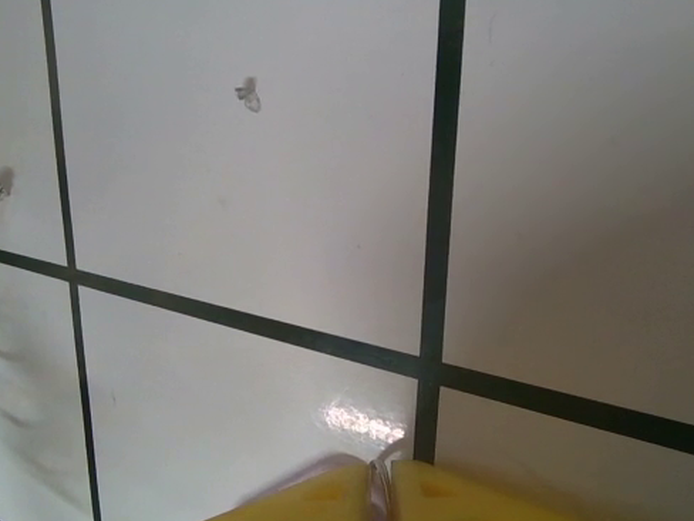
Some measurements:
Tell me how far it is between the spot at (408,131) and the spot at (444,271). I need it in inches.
0.8 inches

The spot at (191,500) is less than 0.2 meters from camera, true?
yes

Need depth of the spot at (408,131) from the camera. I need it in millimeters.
85 millimeters

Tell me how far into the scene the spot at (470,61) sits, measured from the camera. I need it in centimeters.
7.8 centimeters

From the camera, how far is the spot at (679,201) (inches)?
2.6 inches

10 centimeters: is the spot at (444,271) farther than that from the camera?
no

